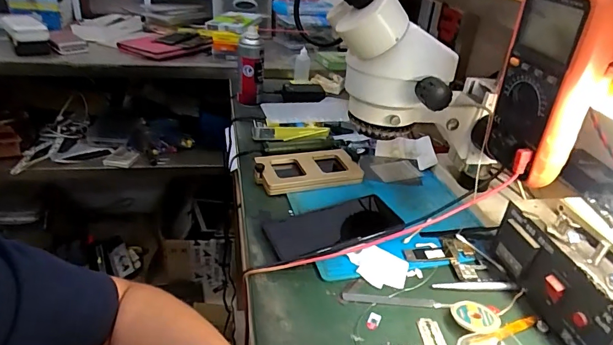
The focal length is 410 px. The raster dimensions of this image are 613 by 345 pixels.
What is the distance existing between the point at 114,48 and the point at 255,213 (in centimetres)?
73.9

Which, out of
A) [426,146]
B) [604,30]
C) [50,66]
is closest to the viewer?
[604,30]

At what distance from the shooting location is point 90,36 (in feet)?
3.426

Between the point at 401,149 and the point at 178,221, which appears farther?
the point at 178,221

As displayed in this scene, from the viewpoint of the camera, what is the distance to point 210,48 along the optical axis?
103.7 centimetres

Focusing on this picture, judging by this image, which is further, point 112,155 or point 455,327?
point 112,155

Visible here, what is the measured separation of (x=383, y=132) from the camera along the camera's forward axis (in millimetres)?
521

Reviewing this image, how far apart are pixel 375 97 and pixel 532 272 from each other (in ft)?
0.844

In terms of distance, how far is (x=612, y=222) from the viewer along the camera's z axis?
40.5cm

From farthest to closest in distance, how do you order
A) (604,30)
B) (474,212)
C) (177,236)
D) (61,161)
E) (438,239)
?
(177,236), (61,161), (474,212), (438,239), (604,30)

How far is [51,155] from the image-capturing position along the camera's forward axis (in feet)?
3.319

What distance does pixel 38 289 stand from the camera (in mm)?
294

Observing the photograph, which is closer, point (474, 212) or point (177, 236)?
point (474, 212)

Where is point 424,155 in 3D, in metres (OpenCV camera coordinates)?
(0.206, -0.029, 0.715)

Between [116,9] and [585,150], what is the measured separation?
1.245 metres

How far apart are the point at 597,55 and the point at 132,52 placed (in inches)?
37.31

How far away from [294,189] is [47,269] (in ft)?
1.104

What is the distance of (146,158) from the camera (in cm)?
108.9

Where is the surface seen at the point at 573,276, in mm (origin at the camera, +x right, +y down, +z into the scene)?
(253, 98, 389)

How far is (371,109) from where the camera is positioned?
49.9 centimetres

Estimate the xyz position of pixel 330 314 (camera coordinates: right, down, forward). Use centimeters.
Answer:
(2.4, 14.4, 41.6)

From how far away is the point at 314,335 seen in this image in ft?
1.281

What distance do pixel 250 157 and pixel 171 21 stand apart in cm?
74.2
